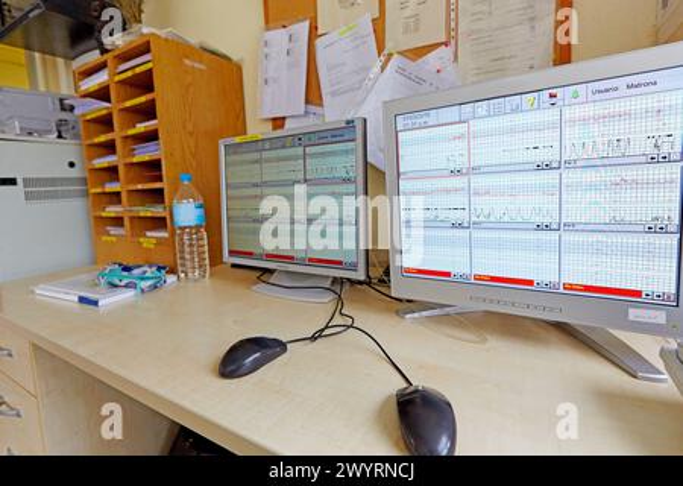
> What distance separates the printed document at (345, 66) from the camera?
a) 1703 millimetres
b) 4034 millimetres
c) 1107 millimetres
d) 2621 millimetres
c) 1107 millimetres
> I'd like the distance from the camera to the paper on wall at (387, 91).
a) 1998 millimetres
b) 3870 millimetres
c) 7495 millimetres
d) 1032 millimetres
d) 1032 millimetres
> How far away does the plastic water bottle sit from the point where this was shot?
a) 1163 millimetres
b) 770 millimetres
a) 1163 millimetres
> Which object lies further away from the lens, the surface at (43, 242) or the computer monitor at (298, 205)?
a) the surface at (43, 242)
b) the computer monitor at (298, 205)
a) the surface at (43, 242)
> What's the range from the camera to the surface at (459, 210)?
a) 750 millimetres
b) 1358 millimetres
a) 750 millimetres
